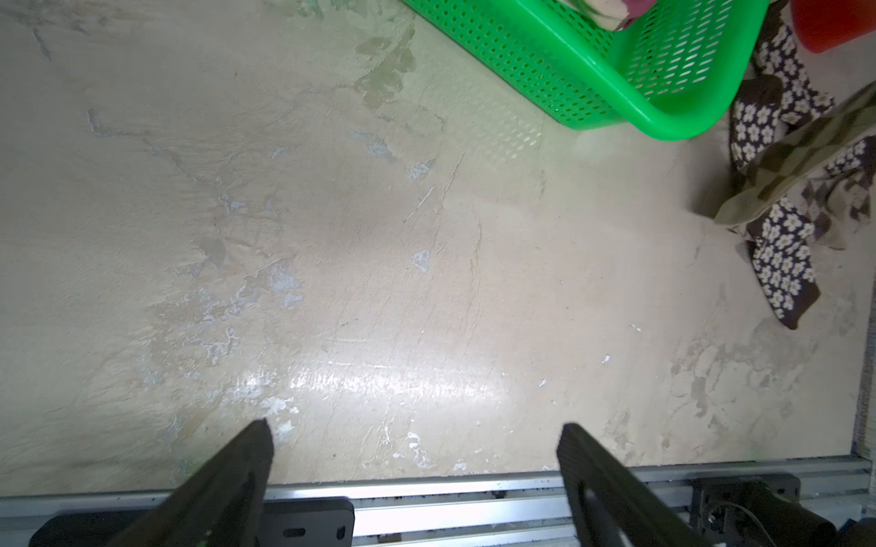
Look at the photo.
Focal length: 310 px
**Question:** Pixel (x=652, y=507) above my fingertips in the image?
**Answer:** no

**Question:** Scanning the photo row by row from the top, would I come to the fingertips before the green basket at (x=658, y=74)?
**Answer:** no

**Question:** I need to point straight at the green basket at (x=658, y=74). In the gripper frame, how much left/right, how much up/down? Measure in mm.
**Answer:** 206 mm right and 107 mm up

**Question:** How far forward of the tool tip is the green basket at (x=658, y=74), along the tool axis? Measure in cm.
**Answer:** 24.8 cm

